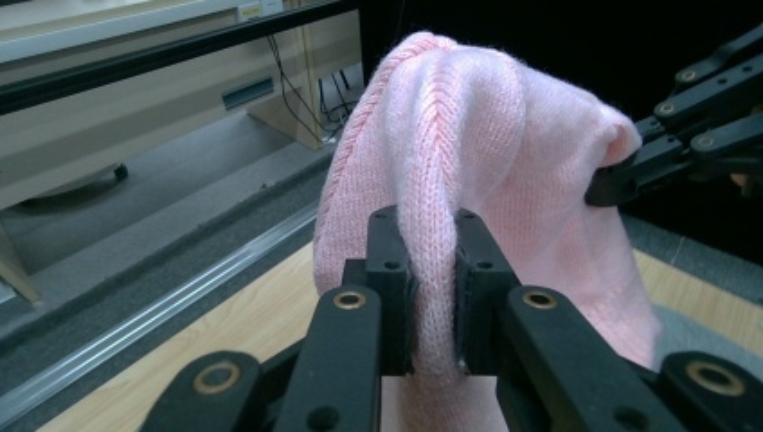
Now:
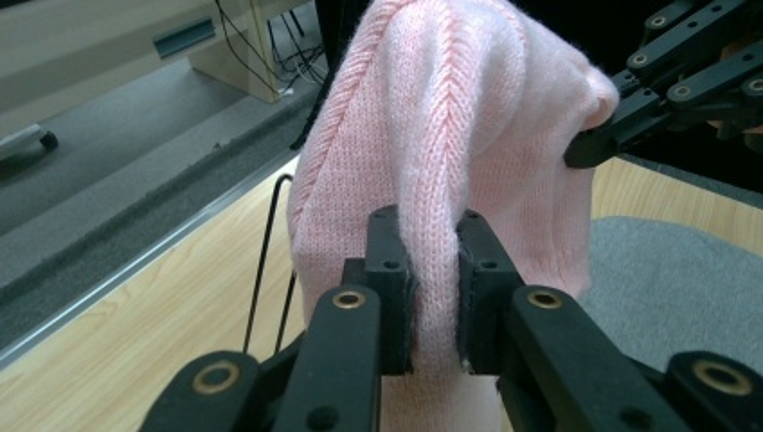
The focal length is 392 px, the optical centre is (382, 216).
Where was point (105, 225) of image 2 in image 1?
[160, 252]
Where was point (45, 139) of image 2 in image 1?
[118, 170]
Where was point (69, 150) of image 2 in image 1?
[136, 181]
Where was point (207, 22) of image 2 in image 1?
[268, 80]
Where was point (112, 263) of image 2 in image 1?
[164, 287]
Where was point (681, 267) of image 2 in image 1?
[661, 346]
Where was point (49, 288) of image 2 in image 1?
[109, 305]
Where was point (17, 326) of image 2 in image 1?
[80, 336]
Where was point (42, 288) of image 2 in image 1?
[103, 304]
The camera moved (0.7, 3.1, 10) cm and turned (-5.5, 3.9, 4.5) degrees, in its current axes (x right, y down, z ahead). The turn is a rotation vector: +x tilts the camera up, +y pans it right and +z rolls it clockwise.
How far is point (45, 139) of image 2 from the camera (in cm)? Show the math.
In image 1: (118, 170)
Lens distortion: small
With the camera's turn undone = (118, 170) rotated by (5.5, -3.9, -4.5) degrees = (69, 151)
Disparity in x = 69 - 45 = 24 px
Pixels from centre = 69 - 382 = -313 px
Depth = (focal length * move right - pixels from centre * move ahead) / disparity = (392 * 0.7 - (-313) * 10) / 24 = (274.4 - (-3130)) / 24 = 3404.4 / 24 = 141.8 cm
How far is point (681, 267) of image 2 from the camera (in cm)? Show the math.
In image 1: (661, 346)
Lens distortion: small
With the camera's turn undone = (661, 346) rotated by (5.5, -3.9, -4.5) degrees = (624, 281)
Disparity in x = 624 - 681 = -57 px
Pixels from centre = 624 - 382 = 242 px
Depth = (focal length * move right - pixels from centre * move ahead) / disparity = (392 * 0.7 - 242 * 10) / (-57) = (274.4 - 2420) / (-57) = -2145.6 / (-57) = 37.6 cm
